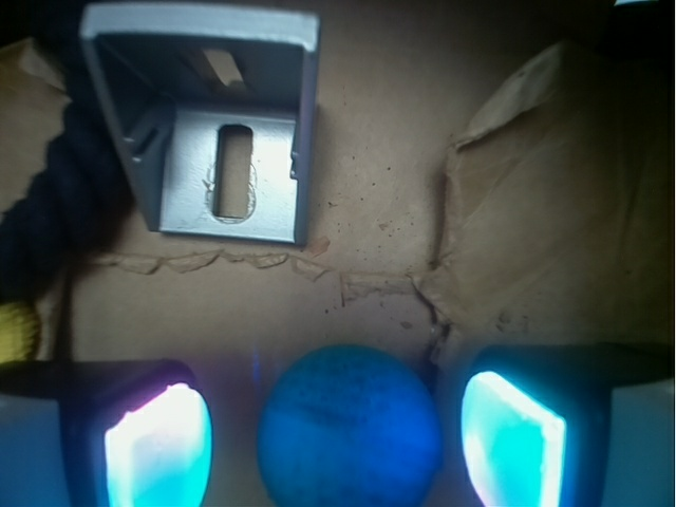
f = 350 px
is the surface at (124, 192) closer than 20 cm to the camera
Yes.
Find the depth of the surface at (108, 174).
9.1 cm.
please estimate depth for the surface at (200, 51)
6.5 cm.
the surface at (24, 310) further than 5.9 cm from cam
Yes.
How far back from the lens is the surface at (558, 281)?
9.5 cm.
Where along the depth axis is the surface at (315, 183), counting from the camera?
9.8 cm.
